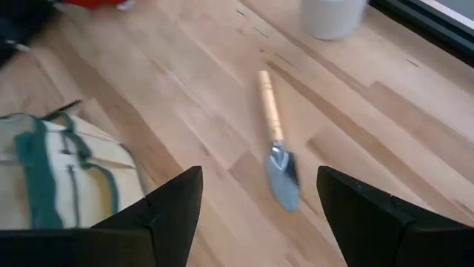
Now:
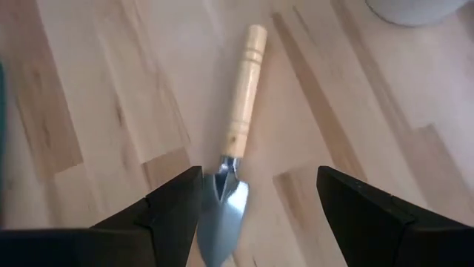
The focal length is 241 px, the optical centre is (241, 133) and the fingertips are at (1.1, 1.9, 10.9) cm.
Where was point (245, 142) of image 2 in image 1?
[281, 131]
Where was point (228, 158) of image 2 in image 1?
[275, 141]
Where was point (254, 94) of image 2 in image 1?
[275, 105]
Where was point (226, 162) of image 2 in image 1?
[274, 145]
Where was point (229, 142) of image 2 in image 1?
[272, 133]
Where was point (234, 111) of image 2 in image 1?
[267, 117]
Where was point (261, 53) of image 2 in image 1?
[270, 83]
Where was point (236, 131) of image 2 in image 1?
[273, 126]
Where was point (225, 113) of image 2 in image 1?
[263, 121]
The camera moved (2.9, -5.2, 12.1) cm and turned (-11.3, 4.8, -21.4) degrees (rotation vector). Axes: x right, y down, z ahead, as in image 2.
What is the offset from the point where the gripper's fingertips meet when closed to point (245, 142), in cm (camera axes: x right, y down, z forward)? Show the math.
Match in image 1: (281, 131)
Lens distortion: small
With the camera's turn undone = (281, 131) rotated by (11.3, -4.8, 21.4) degrees = (268, 95)
Shift in y = 95 - 142 = -47 px
Pixels from centre = 95 - 133 = -38 px
Depth = (focal length * move down - pixels from centre * move ahead) / shift = (241 * (-5.2) - (-38) * 12.1) / (-47) = (-1253.2 - (-459.8)) / (-47) = -793.4 / (-47) = 16.9 cm
Right of the camera = (x - centre x) * depth / focal length = (245 - 241) * 16.9 / 241 = 0.3 cm
Down from the camera = (y - centre y) * depth / focal length = (142 - 133) * 16.9 / 241 = 0.6 cm
From the fingertips = (right, down, depth) - fingertips = (0.3, 0.6, 16.9) - (1.1, 1.9, 10.9) = (-0.8, -1.3, 6.0) cm
Between the fingers? no
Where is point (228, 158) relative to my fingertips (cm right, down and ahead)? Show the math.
Match in image 1: (275, 141)
Lens distortion: small
With the camera's turn undone = (275, 141) rotated by (11.3, -4.8, 21.4) degrees = (259, 103)
Shift in y = 103 - 158 = -55 px
Pixels from centre = 103 - 133 = -30 px
Depth = (focal length * move down - pixels from centre * move ahead) / shift = (241 * (-5.2) - (-30) * 12.1) / (-55) = (-1253.2 - (-363)) / (-55) = -890.2 / (-55) = 16.2 cm
Right of the camera = (x - centre x) * depth / focal length = (228 - 241) * 16.2 / 241 = -0.9 cm
Down from the camera = (y - centre y) * depth / focal length = (158 - 133) * 16.2 / 241 = 1.7 cm
From the fingertips = (right, down, depth) - fingertips = (-0.9, 1.7, 16.2) - (1.1, 1.9, 10.9) = (-2.0, -0.2, 5.3) cm
Between the fingers? no
